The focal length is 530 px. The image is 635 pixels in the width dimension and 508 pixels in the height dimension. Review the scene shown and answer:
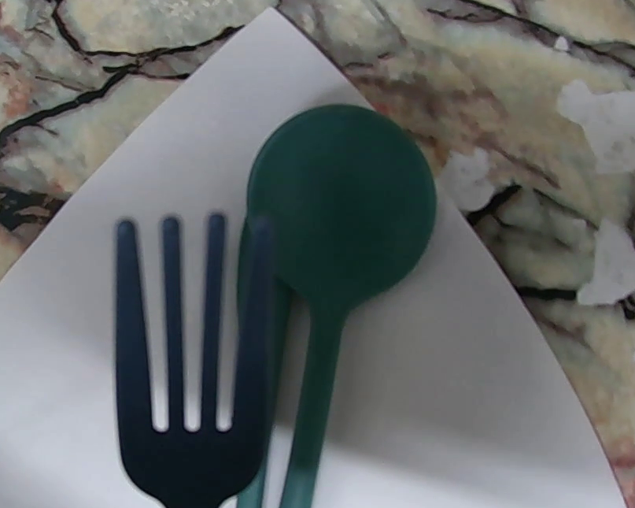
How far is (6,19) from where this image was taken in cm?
14.0

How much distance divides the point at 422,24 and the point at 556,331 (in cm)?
8.0

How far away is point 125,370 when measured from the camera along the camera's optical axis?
74 mm

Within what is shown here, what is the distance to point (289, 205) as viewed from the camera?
4.39 inches

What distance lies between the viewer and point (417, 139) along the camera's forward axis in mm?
123

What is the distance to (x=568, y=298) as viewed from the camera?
4.66 inches

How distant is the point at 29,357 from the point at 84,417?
2.6 cm

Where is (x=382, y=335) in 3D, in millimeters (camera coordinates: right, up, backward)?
(16, -19, -126)

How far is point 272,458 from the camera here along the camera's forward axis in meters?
0.13

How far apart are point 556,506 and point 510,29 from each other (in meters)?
0.12

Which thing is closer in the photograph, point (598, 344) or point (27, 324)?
point (598, 344)

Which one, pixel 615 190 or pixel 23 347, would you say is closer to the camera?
pixel 615 190

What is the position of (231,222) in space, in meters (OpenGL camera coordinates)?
(-0.021, 0.008, -0.130)

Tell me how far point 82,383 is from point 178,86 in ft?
0.29

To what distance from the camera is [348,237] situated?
11.2 centimetres

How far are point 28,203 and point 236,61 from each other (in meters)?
0.07

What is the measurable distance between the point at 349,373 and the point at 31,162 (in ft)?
0.36

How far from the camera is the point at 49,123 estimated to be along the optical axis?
0.14 metres

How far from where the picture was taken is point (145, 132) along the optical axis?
0.13m

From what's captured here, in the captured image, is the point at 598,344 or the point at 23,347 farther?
the point at 23,347

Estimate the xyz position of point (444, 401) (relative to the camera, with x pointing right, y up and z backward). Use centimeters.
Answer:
(3.2, -3.5, -12.4)
